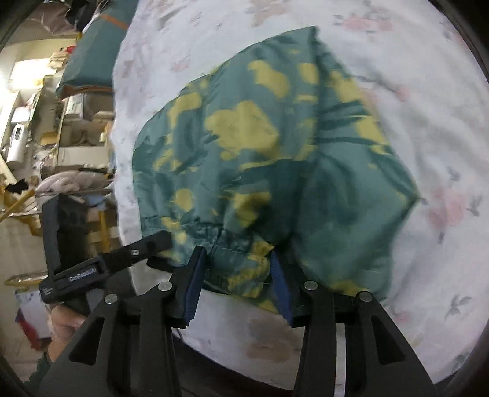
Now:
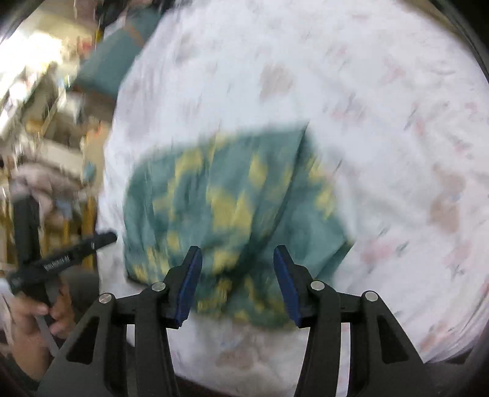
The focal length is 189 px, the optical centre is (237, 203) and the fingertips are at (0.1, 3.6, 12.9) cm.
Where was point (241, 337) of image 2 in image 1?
[273, 327]
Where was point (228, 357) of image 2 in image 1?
[261, 348]
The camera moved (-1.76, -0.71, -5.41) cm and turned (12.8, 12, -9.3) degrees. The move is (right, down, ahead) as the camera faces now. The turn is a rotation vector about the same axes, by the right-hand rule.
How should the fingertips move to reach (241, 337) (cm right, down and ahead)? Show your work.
In image 1: (273, 327)
Lens distortion: too large to triangulate
Depth ~ 16.2 cm
Right of the camera ~ 0.5 cm
Down from the camera ~ 14.2 cm
Offset = (right, down, depth) - fingertips = (0.5, 14.2, 16.2) - (0.1, 3.6, 12.9) = (0.4, 10.6, 3.3) cm
Is that point where the fingertips would close? no
